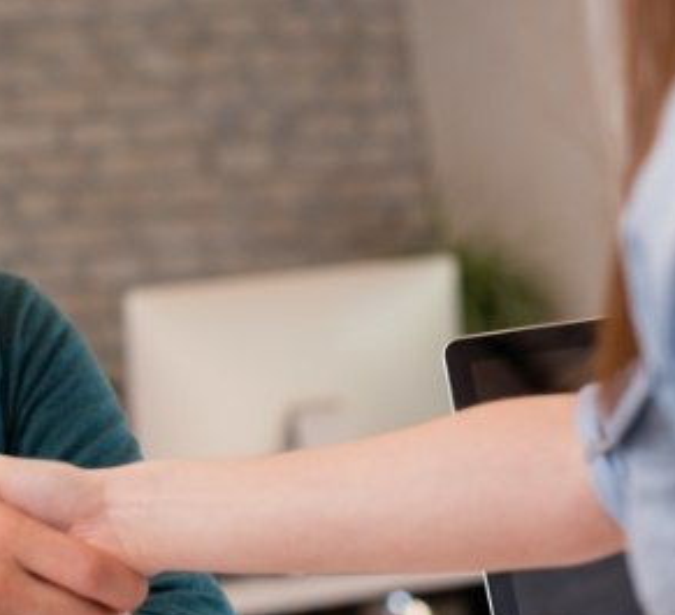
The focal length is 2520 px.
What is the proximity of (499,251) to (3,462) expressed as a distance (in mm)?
5391

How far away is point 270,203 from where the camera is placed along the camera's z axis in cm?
737

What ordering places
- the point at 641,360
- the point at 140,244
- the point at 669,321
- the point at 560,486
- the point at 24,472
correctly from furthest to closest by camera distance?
the point at 140,244 → the point at 24,472 → the point at 560,486 → the point at 641,360 → the point at 669,321

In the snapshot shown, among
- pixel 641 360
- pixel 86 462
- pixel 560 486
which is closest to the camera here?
pixel 641 360

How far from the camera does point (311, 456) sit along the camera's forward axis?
1.59 m

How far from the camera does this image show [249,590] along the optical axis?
15.2ft

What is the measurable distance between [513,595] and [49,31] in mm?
5315

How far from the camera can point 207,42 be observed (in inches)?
288

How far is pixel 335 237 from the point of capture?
24.5 ft

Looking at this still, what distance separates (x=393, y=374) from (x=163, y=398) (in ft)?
1.44

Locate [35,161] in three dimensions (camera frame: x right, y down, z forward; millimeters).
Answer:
(-846, -411, 7047)

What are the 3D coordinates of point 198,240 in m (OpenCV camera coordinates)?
(-0.40, -0.19, 7.25)

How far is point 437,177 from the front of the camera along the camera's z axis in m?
7.58

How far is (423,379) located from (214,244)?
2.72m

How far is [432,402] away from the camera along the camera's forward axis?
446cm

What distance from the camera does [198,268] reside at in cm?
725

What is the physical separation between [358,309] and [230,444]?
334 millimetres

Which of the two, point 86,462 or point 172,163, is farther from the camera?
point 172,163

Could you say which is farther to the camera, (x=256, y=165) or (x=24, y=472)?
(x=256, y=165)

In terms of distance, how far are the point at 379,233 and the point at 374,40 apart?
0.58 meters

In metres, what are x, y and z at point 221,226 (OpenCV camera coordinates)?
(-0.33, -0.23, 7.29)

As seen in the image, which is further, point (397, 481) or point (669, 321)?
point (397, 481)

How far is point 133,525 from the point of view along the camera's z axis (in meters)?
1.73
